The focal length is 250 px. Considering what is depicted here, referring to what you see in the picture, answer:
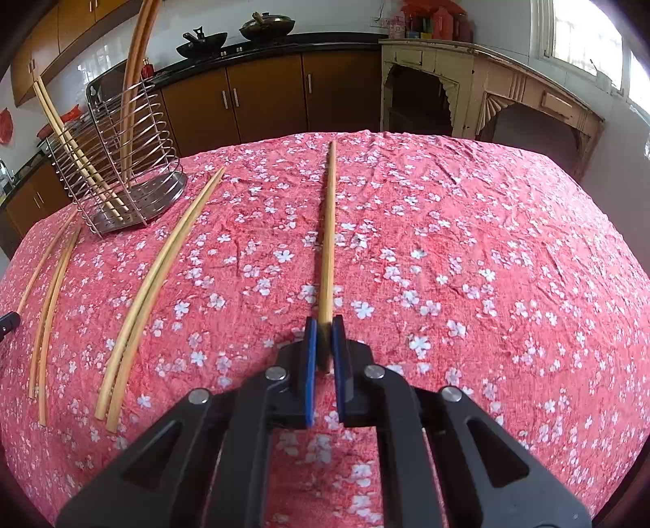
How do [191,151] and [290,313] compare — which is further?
[191,151]

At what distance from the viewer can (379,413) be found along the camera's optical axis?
0.065m

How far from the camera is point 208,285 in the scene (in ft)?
0.492

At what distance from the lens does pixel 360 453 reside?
0.087 m

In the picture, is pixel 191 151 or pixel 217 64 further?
pixel 191 151

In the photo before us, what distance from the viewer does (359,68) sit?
0.957m

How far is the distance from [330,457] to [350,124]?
1429 millimetres

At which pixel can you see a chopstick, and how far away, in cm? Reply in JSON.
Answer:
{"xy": [328, 227], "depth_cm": 17.6}

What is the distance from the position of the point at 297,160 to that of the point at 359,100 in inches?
45.63

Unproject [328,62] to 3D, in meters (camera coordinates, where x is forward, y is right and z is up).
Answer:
(0.924, 0.018, 0.990)

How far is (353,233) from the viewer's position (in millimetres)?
176

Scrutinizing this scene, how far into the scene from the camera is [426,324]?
0.127 metres

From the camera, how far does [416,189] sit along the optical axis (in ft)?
0.700

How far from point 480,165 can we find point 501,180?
34 mm

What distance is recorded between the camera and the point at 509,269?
0.489 ft

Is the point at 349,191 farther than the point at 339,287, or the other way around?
the point at 349,191

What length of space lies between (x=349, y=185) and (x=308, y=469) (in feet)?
0.696

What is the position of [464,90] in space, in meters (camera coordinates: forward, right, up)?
(0.436, 0.351, 0.435)
